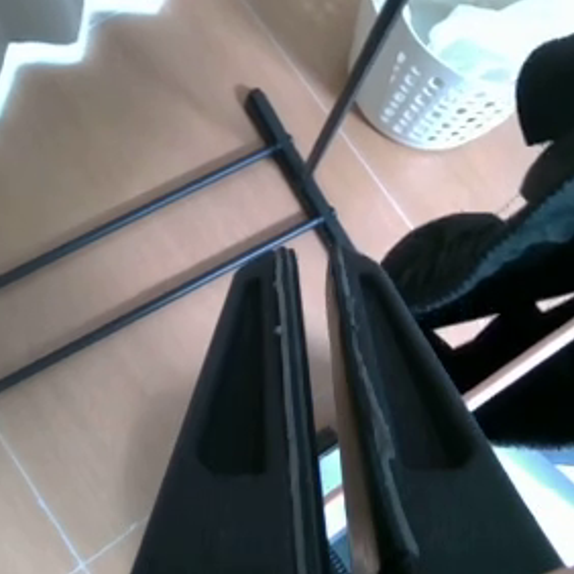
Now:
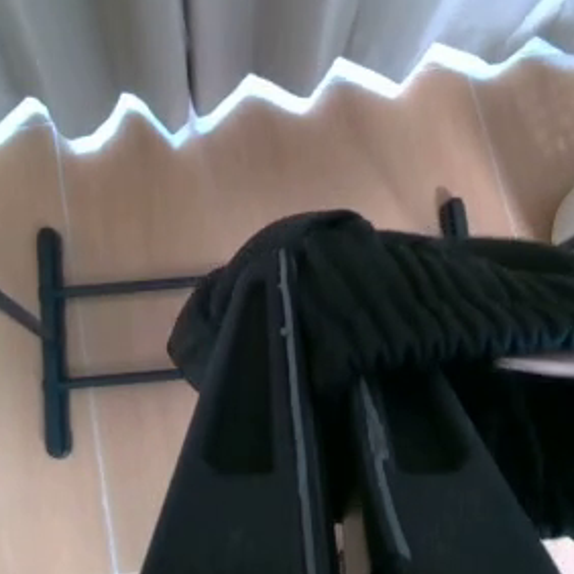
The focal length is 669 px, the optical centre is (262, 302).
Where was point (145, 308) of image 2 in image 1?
[4, 306]
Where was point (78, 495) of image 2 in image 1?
[11, 504]
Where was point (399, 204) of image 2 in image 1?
[204, 115]
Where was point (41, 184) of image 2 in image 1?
out of view
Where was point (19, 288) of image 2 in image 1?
out of view
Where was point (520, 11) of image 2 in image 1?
out of view
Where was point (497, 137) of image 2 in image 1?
[269, 19]
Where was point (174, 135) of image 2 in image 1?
out of view
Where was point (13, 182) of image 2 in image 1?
out of view
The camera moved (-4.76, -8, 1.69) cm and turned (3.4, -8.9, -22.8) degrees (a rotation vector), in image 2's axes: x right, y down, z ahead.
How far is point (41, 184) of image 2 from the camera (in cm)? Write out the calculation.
Same point in image 1: out of view, so can't triangulate
Depth ≈ 135.4 cm
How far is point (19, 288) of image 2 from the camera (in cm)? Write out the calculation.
Same point in image 1: out of view, so can't triangulate
Depth ≈ 129.0 cm
